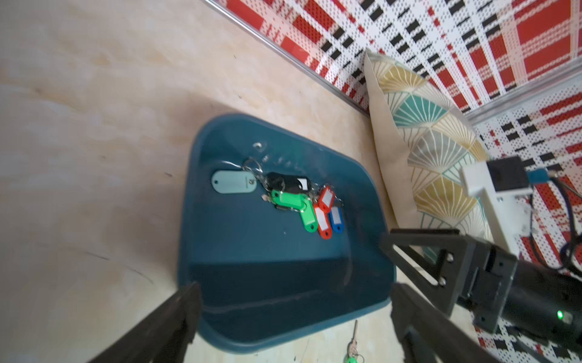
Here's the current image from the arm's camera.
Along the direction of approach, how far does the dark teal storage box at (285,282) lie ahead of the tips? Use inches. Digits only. 3.5
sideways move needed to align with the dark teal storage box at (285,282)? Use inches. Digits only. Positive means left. 0.3
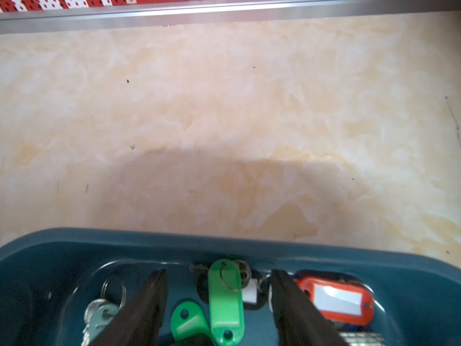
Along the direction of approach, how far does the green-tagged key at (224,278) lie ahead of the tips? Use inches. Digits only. 0.9
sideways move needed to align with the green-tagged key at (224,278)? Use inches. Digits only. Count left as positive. -0.2
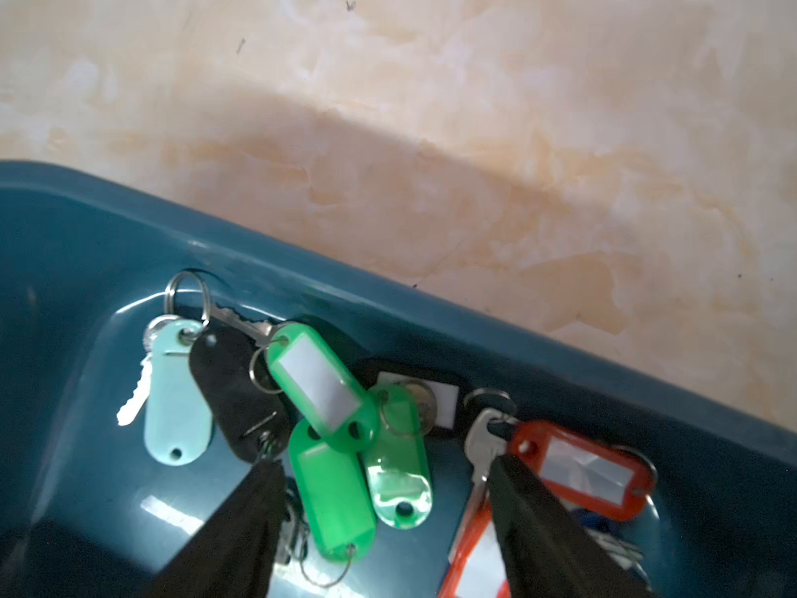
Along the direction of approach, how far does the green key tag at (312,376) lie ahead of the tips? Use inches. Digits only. 1.1
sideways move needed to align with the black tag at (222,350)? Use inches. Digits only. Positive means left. 2.3
